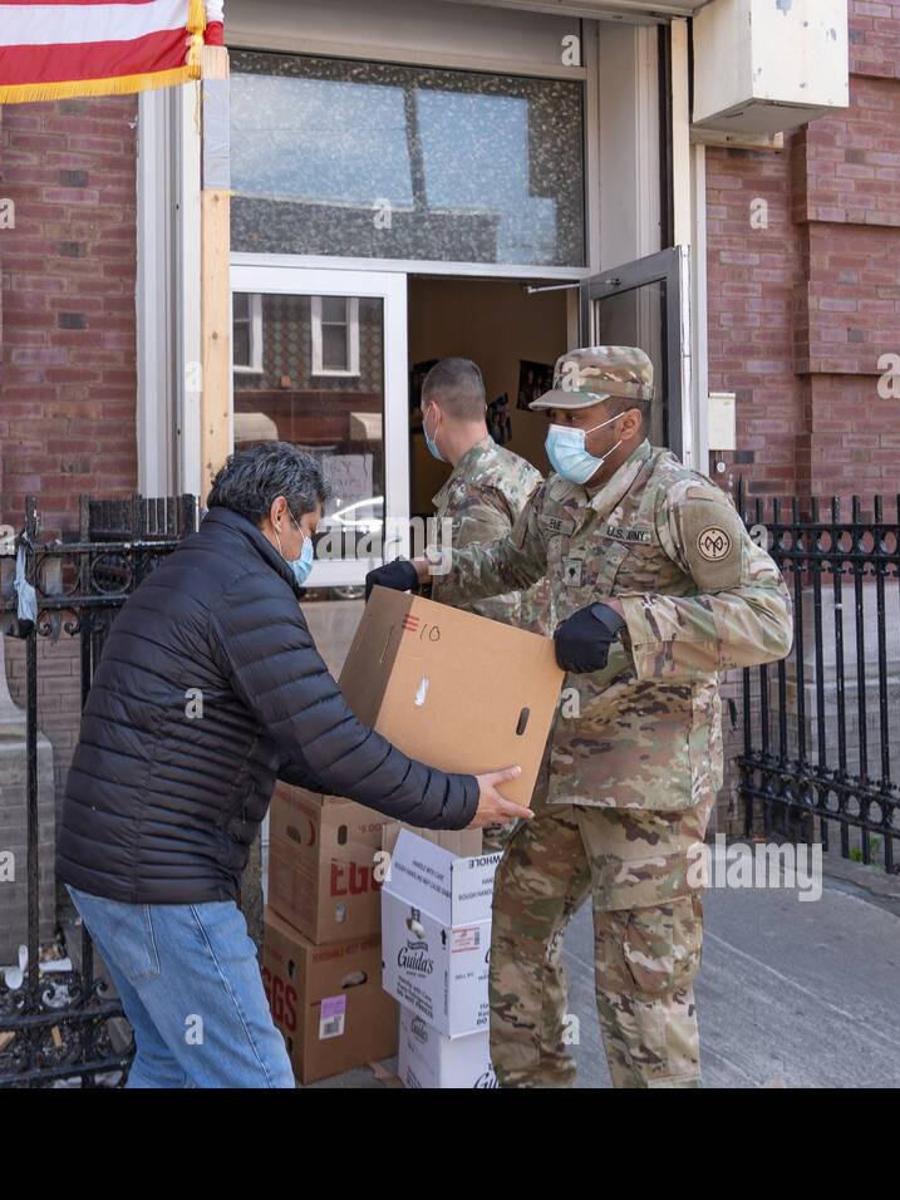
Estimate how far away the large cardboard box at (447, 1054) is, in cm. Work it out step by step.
Edge pixels: (397, 1048), (489, 1048)
True span ≈ 25.8 cm
Apparent span = 489 − 397 = 92 px
Focal length ≈ 1280 px
Depth = focal length × true span / apparent span = 1280 × 25.8 / 92 = 359.0 cm
